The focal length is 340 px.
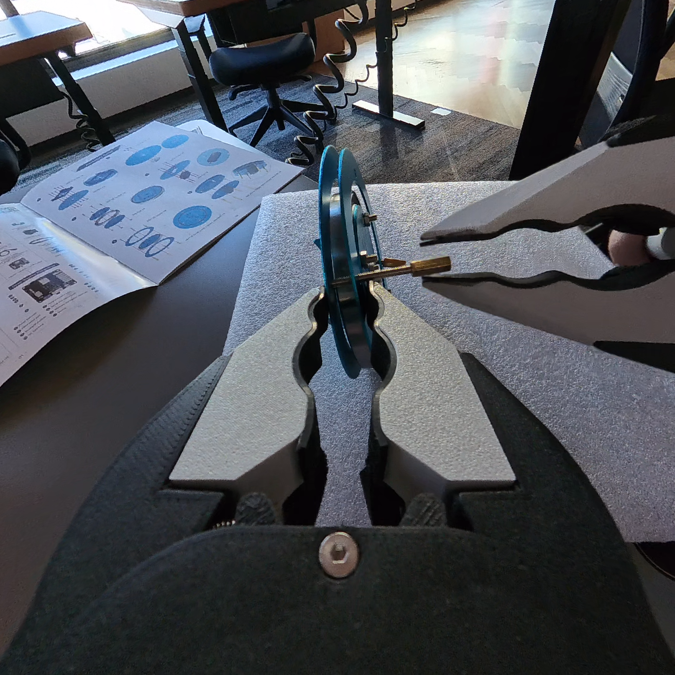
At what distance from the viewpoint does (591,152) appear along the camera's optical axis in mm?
102

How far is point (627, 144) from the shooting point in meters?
0.10

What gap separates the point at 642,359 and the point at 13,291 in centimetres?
41.6

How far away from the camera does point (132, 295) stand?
0.29m

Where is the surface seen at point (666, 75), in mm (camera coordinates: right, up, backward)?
(1940, 1546, -1826)

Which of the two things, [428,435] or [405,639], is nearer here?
[405,639]

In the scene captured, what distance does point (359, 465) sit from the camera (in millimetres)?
181

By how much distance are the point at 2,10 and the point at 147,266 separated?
10.808 feet

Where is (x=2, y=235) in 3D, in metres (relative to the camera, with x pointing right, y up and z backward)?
(-0.340, 0.105, -0.350)

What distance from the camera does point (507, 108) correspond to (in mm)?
1859

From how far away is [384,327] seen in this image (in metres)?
0.10

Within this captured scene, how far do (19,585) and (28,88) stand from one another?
1248 mm

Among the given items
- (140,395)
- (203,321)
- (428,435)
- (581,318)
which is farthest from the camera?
(203,321)

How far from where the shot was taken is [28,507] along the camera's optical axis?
201 mm

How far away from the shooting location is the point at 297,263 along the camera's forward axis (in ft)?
0.92

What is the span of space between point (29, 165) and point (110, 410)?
3.09 metres

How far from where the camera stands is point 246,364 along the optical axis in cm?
9.4

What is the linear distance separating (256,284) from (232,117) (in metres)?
2.67

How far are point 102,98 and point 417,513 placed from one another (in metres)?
3.41

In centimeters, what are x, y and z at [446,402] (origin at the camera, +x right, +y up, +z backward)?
(2.6, -1.5, -8.0)

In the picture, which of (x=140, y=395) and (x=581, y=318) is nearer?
(x=581, y=318)

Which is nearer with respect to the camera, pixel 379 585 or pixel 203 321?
pixel 379 585

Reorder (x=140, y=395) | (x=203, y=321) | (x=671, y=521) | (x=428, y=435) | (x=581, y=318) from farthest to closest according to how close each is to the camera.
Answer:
(x=203, y=321) → (x=140, y=395) → (x=671, y=521) → (x=581, y=318) → (x=428, y=435)
